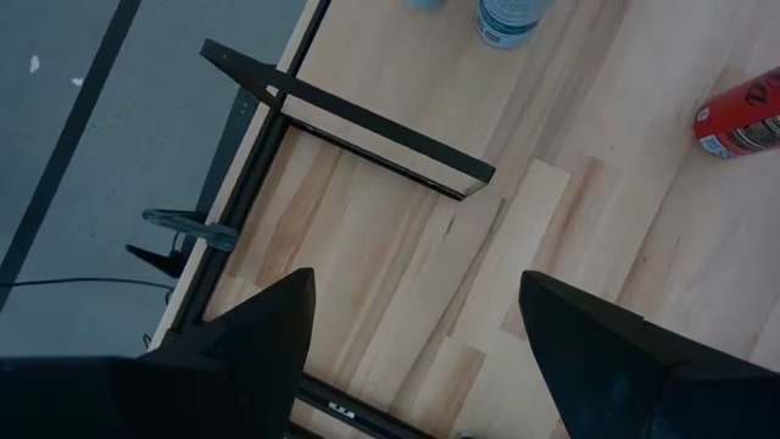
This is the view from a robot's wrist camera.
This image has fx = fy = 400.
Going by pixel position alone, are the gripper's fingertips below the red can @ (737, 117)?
Yes.

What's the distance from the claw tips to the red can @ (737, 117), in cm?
My estimate: 38.3cm.

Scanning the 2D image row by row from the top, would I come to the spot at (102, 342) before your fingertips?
No.

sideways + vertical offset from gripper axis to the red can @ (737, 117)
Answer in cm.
Shift 28.7cm right and 2.6cm up.

